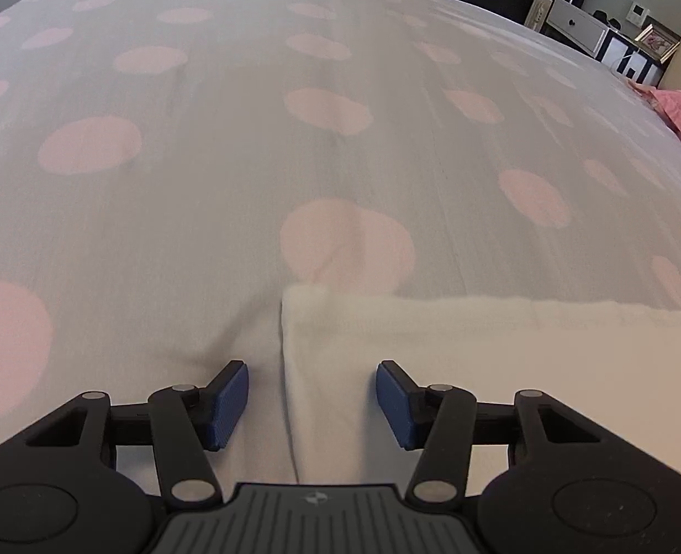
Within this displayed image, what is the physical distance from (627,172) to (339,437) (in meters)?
0.483

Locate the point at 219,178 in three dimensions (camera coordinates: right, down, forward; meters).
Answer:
(-0.065, -0.053, 0.213)

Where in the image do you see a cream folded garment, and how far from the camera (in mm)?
(506, 374), 176 mm

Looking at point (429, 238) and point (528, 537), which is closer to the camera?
point (528, 537)

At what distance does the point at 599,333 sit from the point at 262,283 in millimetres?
194

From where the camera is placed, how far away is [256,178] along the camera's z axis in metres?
0.220

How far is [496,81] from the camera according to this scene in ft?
1.497

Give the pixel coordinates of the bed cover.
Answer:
(202, 152)

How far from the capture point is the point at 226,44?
1.117 feet

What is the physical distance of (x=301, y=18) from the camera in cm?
43.9

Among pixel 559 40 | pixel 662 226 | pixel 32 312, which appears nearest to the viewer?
pixel 32 312

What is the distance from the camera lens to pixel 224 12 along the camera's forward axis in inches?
16.03

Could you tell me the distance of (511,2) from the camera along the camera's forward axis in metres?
1.673

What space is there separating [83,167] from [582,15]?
184.0cm

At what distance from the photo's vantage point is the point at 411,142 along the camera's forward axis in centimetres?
28.6

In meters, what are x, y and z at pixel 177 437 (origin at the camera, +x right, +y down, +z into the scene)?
(-0.034, 0.034, 0.077)

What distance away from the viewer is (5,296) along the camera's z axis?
5.38 inches

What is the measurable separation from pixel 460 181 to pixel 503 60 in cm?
42.8
